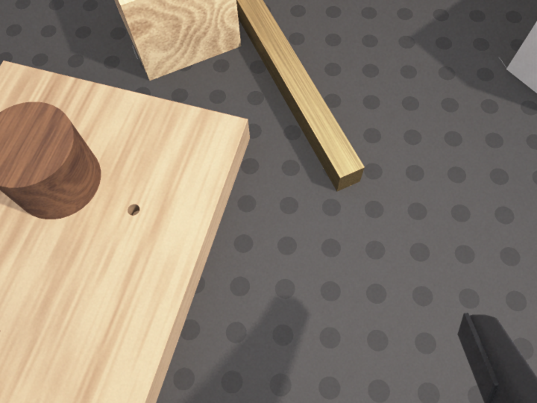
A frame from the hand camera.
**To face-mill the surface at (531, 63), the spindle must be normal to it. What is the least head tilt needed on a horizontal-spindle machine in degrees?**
~0 deg.

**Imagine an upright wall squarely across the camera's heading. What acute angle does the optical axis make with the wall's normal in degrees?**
~66 deg.

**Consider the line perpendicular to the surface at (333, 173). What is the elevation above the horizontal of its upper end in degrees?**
~2 deg.

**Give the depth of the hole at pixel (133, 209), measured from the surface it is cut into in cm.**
~0.6 cm.

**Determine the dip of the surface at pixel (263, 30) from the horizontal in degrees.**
~0 deg.

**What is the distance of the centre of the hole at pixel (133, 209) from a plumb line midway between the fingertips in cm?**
~5.6 cm.

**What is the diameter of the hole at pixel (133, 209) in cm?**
~0.4 cm.

